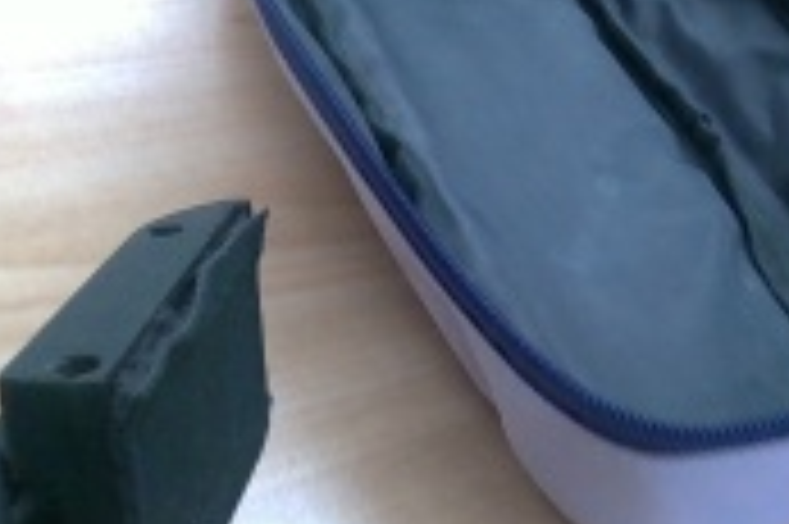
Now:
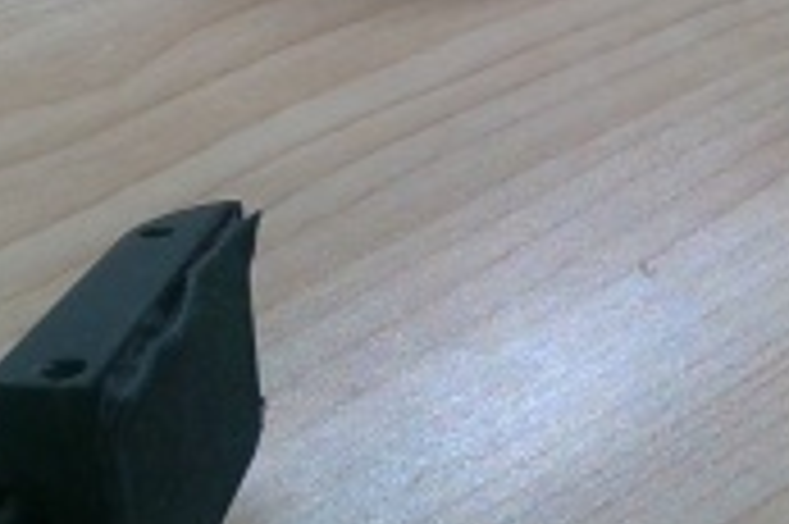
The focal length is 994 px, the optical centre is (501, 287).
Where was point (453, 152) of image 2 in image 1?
out of view
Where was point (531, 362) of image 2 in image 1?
out of view
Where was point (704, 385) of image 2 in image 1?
out of view
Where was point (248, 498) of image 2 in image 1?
out of view
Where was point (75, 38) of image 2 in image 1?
out of view
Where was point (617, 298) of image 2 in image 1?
out of view
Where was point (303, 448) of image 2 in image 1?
out of view
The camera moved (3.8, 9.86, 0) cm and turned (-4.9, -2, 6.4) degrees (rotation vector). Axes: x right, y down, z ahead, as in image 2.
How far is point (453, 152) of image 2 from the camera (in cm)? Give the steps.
Match in image 1: out of view, so can't triangulate
Depth ≈ 15.9 cm
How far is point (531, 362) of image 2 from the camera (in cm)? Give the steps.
Match in image 1: out of view, so can't triangulate
Depth ≈ 14.0 cm
